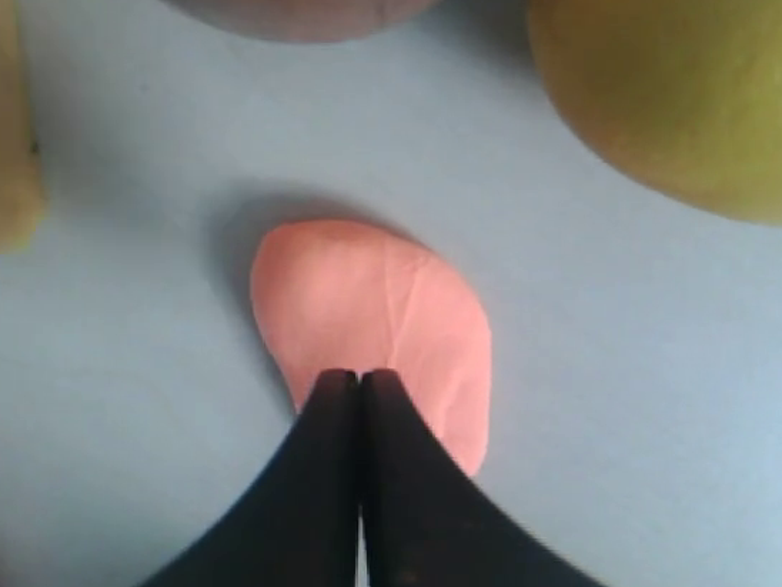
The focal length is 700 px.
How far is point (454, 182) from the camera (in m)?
0.15
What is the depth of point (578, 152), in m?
0.15
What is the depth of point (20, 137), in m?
0.14
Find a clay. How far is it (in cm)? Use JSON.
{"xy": [350, 296], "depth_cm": 14.3}
